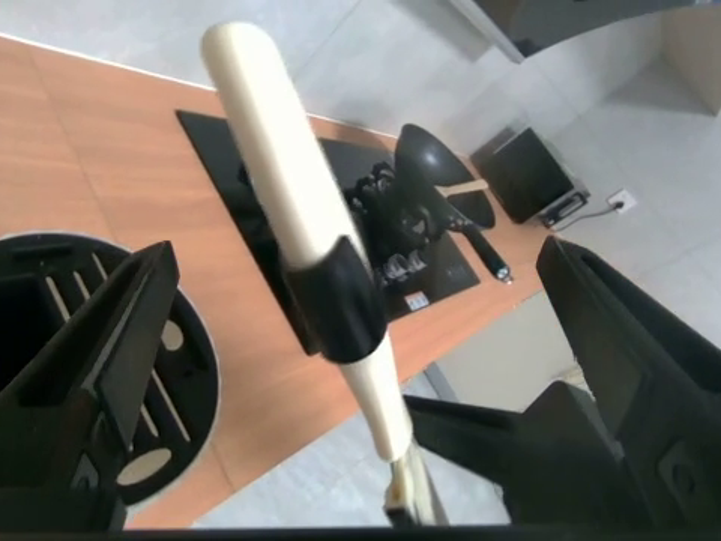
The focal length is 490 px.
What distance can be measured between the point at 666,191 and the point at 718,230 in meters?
0.221

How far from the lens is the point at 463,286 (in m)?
1.084

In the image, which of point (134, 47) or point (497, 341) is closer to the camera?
point (134, 47)

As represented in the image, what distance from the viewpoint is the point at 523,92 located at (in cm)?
149.0

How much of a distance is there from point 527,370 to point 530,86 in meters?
1.101

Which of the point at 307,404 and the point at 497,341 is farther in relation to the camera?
the point at 497,341

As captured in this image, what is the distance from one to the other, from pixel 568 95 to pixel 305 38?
118.9 centimetres

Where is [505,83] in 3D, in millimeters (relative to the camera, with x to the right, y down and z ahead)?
(396, -518, 1379)

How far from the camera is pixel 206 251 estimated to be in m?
0.569

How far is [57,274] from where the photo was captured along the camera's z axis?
0.212 metres

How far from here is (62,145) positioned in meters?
0.483

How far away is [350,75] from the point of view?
0.985m

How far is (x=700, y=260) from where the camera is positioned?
1.866 m

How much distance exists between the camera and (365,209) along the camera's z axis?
36.36 inches

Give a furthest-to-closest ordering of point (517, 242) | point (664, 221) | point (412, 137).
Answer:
point (664, 221), point (517, 242), point (412, 137)

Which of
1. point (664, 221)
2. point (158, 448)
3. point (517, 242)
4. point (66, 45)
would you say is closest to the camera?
point (158, 448)

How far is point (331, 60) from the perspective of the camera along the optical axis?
0.911 metres

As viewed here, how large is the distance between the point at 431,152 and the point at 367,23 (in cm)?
30.5

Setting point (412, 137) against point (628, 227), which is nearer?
point (412, 137)

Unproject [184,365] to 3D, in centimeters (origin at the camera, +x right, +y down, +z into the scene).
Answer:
(-9.1, 4.9, 24.4)

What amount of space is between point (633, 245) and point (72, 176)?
78.09 inches

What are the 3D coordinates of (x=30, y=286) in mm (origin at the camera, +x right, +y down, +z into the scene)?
(-145, 7, 203)

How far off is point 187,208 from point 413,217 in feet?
1.475
